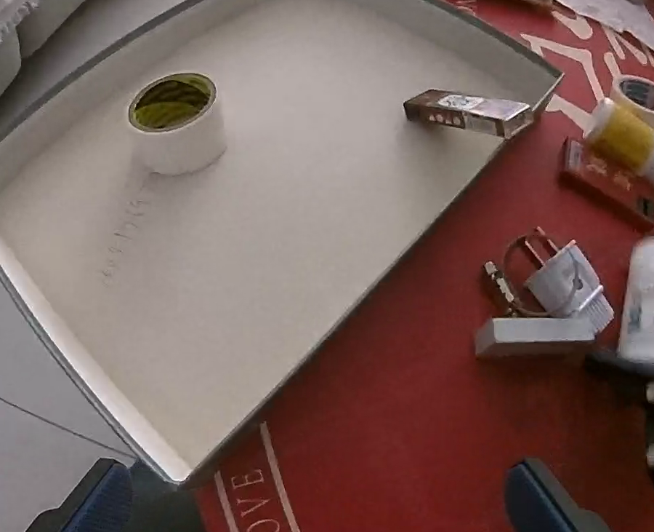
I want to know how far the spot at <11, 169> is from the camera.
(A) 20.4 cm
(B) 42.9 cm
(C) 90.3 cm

(A)

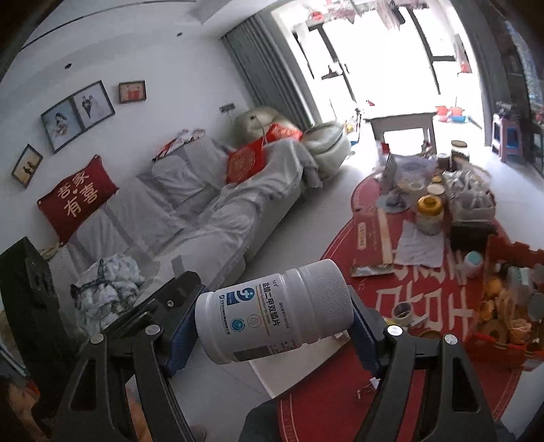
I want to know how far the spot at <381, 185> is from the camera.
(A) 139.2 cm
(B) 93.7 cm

(B)

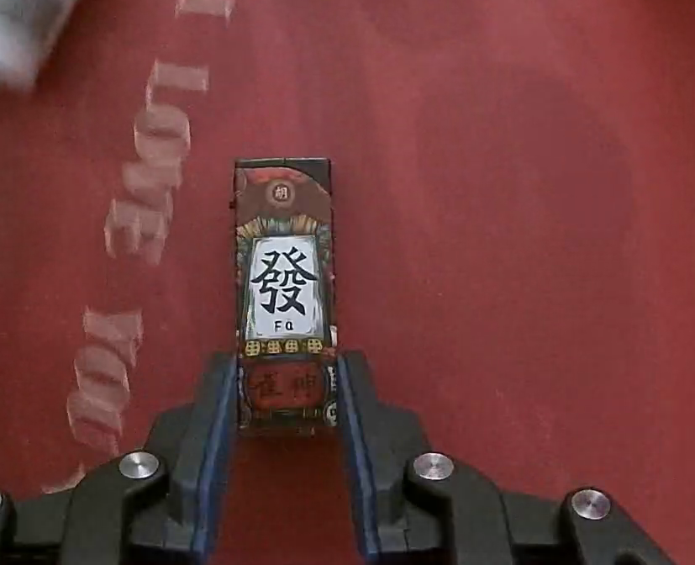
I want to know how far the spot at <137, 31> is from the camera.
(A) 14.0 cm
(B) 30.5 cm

(A)

